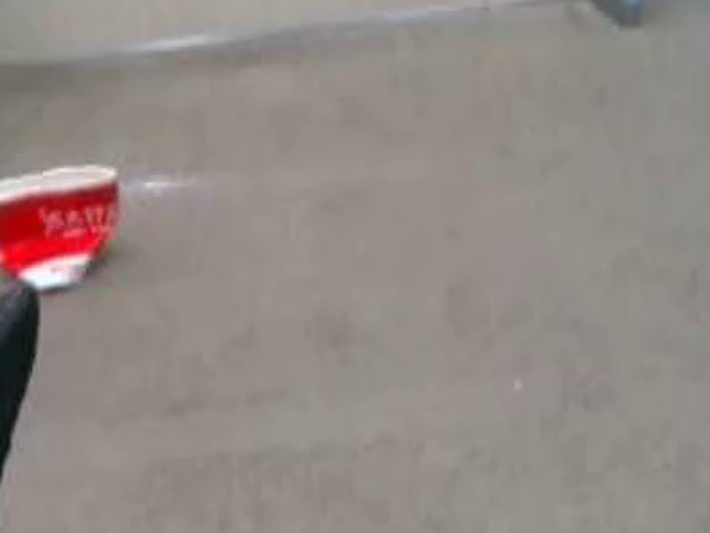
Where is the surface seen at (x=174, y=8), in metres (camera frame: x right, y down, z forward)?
(-0.294, -0.314, 1.419)

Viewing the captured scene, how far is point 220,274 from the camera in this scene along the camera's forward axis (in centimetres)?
90.3

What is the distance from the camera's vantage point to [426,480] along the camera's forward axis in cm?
66.6

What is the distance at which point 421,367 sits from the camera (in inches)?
30.35

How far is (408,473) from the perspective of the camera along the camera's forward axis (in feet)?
2.21

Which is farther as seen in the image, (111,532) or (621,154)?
(621,154)

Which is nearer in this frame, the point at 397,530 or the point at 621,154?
the point at 397,530

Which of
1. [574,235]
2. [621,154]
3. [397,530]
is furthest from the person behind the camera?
[621,154]

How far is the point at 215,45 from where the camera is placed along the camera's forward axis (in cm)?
143.5

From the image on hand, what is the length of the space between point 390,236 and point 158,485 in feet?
1.19

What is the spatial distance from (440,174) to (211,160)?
0.956 feet

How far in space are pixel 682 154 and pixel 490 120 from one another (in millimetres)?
232

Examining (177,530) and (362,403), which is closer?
(177,530)

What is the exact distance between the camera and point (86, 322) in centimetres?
85.0

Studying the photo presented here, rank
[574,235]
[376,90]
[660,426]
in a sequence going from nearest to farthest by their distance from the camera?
[660,426] → [574,235] → [376,90]

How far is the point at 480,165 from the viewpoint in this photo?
1057 millimetres

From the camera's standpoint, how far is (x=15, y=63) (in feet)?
4.67

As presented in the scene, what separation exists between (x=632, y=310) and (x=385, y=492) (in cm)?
29.9

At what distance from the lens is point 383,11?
1.45m

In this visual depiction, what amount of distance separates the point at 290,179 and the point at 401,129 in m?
0.17

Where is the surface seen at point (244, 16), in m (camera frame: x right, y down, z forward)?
(-0.183, -0.305, 1.437)

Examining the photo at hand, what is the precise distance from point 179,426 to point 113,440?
0.181 feet

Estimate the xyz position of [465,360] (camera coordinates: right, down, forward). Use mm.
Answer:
(97, 63, 777)
